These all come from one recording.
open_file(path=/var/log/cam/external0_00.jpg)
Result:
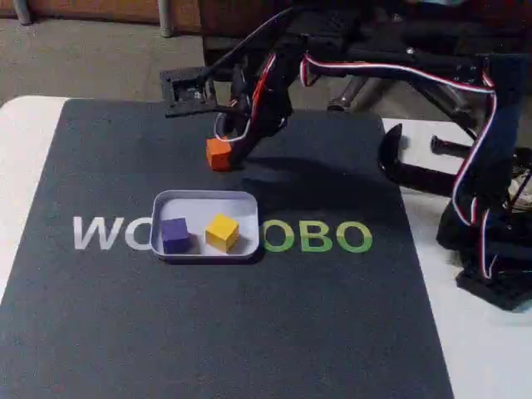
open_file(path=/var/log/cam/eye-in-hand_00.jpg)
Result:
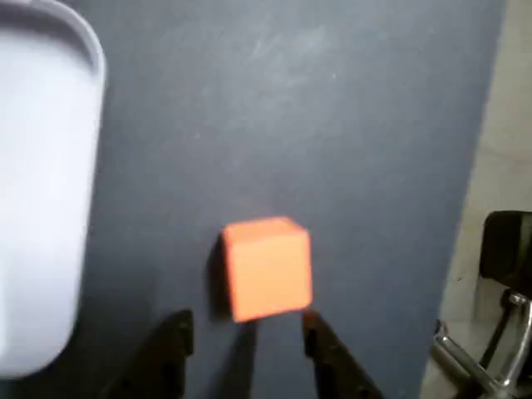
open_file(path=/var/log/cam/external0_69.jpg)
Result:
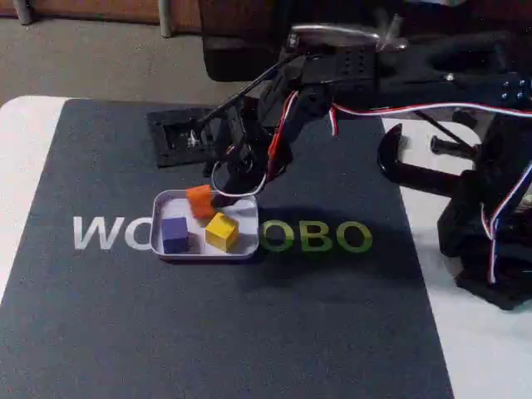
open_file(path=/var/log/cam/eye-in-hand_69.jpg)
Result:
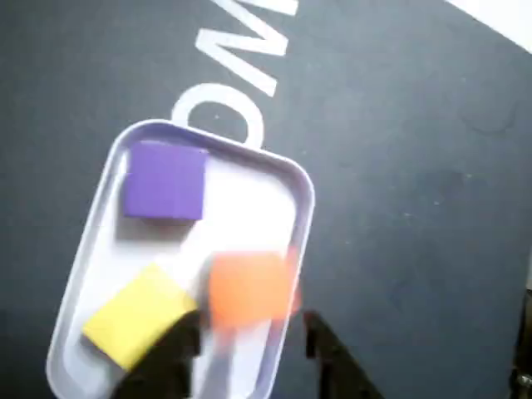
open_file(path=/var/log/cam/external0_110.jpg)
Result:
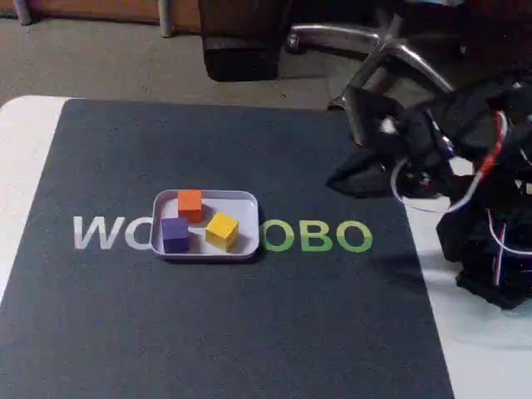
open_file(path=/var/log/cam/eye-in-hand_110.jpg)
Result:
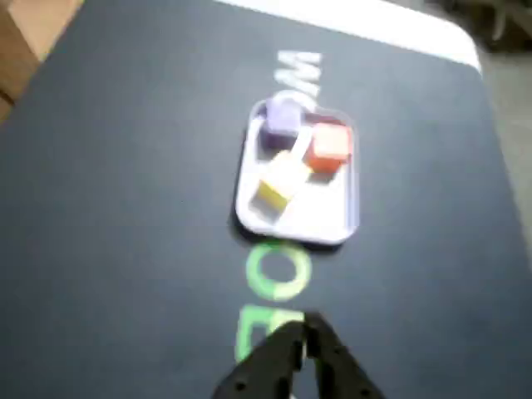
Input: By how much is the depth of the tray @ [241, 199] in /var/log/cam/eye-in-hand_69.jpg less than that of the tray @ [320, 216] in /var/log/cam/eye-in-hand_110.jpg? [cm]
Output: 7.8 centimetres
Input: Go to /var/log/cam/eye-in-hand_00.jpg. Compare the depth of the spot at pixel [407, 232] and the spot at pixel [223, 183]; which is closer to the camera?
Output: the spot at pixel [223, 183]
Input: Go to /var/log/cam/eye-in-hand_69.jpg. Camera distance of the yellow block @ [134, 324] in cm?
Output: 9.6 centimetres
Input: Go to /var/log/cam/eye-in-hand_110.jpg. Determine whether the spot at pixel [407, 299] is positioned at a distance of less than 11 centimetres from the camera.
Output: no
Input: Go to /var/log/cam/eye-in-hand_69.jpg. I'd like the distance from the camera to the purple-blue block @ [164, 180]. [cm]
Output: 8.8 centimetres
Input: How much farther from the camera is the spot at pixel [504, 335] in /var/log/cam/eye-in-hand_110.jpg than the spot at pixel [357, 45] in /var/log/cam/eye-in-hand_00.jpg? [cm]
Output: 10.2 centimetres
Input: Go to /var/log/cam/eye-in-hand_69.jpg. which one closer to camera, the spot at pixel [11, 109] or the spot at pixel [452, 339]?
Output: the spot at pixel [11, 109]
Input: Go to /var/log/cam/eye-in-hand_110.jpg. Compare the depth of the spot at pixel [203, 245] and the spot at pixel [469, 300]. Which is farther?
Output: the spot at pixel [469, 300]
